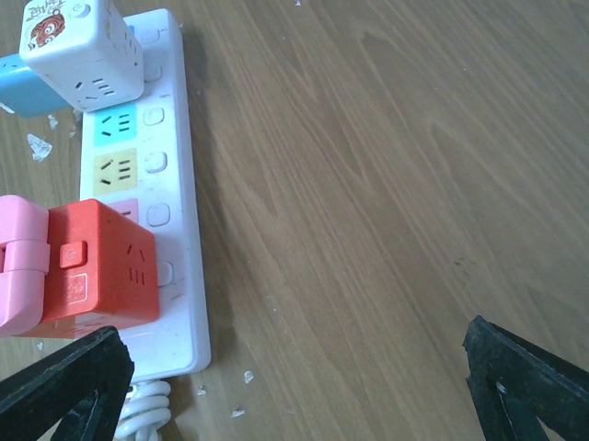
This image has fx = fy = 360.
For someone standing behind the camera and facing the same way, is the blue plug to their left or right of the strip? left
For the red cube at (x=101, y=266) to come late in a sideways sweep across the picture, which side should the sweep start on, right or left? right
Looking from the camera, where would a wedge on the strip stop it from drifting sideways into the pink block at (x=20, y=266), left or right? left
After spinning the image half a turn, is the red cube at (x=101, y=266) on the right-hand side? yes
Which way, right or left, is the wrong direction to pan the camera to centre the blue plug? right
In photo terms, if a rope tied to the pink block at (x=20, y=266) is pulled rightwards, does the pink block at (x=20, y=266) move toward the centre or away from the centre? toward the centre
